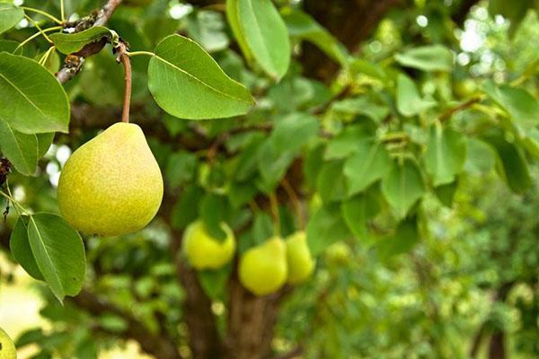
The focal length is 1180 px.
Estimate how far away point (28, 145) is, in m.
0.83
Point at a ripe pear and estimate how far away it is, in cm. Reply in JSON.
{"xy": [111, 183], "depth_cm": 80.3}
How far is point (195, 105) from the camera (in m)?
0.85
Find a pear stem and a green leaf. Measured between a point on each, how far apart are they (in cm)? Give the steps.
Pear stem: pixel (128, 80), depth ≈ 81.0 cm
Green leaf: pixel (193, 83), depth ≈ 85.6 cm
Difference across the image ≈ 4.2 cm
Depth difference = 85.6 - 81.0 = 4.6 cm
Distance = sqrt(difference across the image^2 + depth difference^2) = sqrt(4.2^2 + 4.6^2) = 6.2 cm
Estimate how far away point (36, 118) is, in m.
0.79
